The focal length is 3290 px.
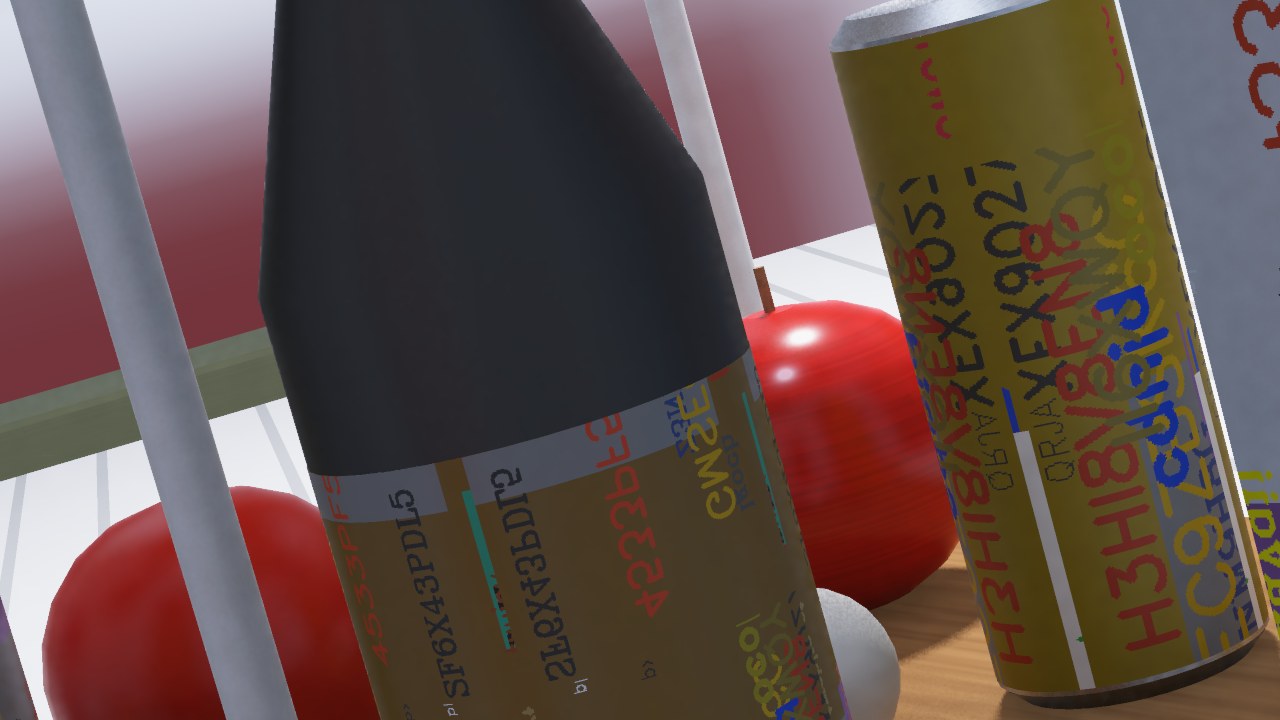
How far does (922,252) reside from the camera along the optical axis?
0.600 metres

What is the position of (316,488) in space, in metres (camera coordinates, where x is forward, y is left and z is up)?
(0.422, 0.042, -0.017)

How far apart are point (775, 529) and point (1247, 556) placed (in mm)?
218

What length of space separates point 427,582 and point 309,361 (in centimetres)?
3.1

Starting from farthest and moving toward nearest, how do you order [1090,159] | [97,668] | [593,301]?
[97,668] > [1090,159] > [593,301]

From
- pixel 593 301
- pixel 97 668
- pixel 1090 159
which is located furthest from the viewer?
pixel 97 668

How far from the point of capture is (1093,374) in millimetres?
593

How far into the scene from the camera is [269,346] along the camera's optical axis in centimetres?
185.6

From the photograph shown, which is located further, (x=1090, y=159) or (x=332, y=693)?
(x=332, y=693)

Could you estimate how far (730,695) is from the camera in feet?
1.345

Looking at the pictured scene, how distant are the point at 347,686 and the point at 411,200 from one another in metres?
0.289

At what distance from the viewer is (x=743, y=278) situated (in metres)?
0.881

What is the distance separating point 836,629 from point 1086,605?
4.6cm

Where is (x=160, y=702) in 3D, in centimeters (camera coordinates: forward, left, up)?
(66.2, 9.7, -6.9)

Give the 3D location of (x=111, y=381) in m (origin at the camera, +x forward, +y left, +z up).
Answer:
(1.901, 0.306, -0.012)

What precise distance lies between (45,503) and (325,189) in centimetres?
92.8

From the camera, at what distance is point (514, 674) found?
0.406 metres

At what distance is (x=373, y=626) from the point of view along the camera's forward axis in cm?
41.9

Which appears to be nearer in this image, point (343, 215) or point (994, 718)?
point (343, 215)

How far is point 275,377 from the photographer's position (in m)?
1.855

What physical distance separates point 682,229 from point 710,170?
46.7cm

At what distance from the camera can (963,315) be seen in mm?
597
